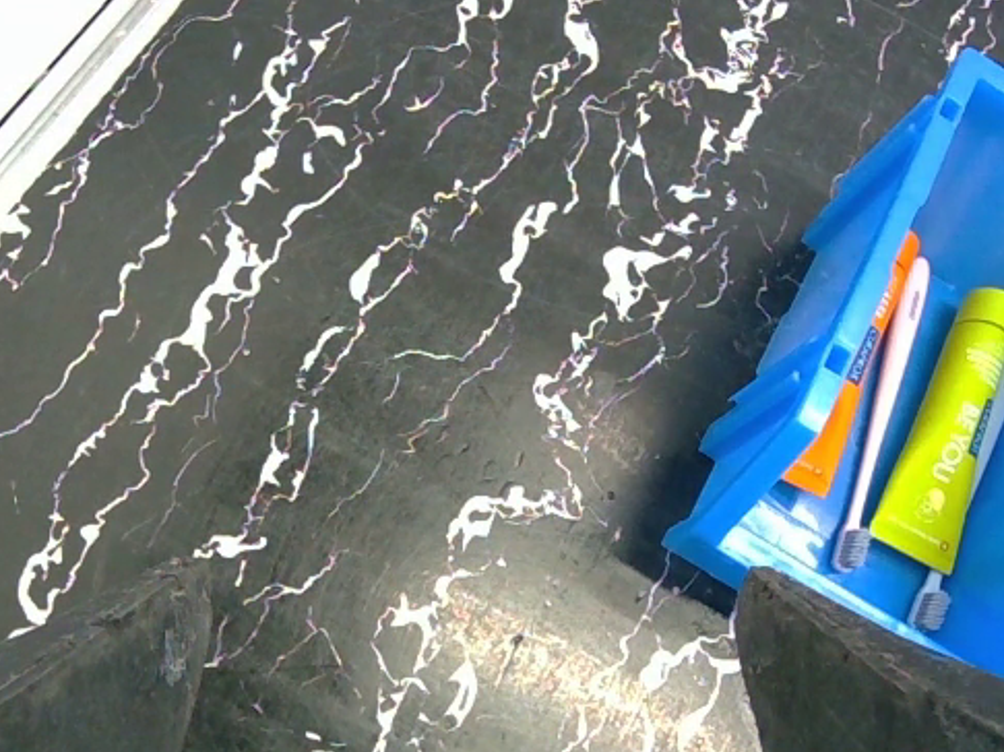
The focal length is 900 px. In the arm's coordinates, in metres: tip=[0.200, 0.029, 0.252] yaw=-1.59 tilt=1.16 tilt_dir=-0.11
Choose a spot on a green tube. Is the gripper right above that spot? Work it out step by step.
Green tube: at (922, 511)
Where the gripper would land: (359, 674)
Gap right in the image ≈ 0.264 m
Gap up in the image ≈ 0.079 m
Image right, in the arm's axes = (cos(yaw), sin(yaw)) = (cos(-1.59), sin(-1.59)) = (-0.019, -1.000)
Image up, in the arm's axes = (-sin(yaw), cos(yaw)) = (1.000, -0.019)
Move = gap right · image right + gap up · image up = 0.264 · (-0.019, -1.000) + 0.079 · (1.000, -0.019) = (0.074, -0.266) m
New position = tip + move = (0.200, 0.029) + (0.074, -0.266) = (0.274, -0.237) m
Length of the move = √(0.074² + (-0.266)²) = 0.276 m
Lined up (within 0.02 m)? 0.276 ≥ 0.02, so no
